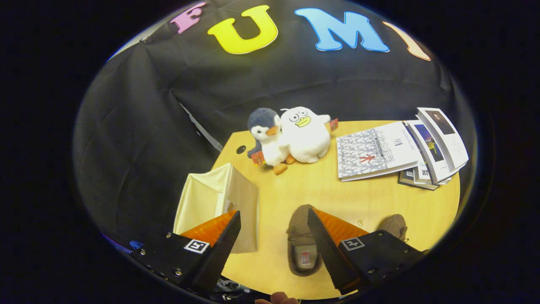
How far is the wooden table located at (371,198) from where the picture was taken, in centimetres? Approx. 29.8 centimetres
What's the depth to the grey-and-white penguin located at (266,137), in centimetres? Approx. 38.9 centimetres
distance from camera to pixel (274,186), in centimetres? Approx. 44.3 centimetres
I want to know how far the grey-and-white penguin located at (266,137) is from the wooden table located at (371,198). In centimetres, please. Approx. 36.0 centimetres
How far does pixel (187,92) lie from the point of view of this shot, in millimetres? Approx. 628 millimetres
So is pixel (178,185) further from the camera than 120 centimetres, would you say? No
